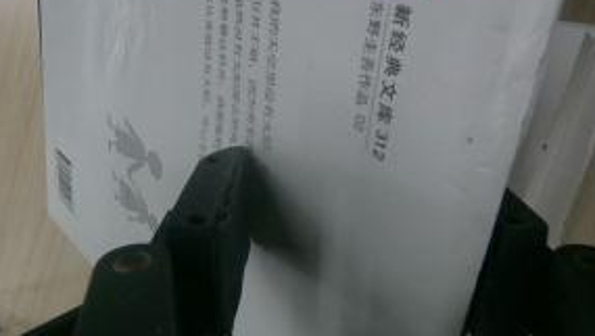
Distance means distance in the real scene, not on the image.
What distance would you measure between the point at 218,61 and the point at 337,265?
56 millimetres

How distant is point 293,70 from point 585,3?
0.157 m

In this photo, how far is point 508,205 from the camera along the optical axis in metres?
0.081

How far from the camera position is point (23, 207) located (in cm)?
29.0

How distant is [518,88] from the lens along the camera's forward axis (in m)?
0.063

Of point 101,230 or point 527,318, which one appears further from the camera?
point 101,230

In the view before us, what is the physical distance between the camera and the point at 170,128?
138 mm

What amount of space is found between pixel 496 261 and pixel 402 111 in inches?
1.13

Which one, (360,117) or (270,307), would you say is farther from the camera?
(270,307)

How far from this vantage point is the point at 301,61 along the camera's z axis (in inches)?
3.50

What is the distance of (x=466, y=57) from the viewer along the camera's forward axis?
0.068 m

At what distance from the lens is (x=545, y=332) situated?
2.79 inches

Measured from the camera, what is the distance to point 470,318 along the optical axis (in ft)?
0.257

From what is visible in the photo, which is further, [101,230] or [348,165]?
[101,230]

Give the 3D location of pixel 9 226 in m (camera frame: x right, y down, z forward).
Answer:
(-0.189, 0.038, 0.294)

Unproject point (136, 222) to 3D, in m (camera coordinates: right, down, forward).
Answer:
(-0.061, 0.020, 0.170)

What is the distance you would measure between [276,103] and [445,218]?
0.041m

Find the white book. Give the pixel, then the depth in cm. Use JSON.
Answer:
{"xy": [318, 92], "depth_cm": 8.7}
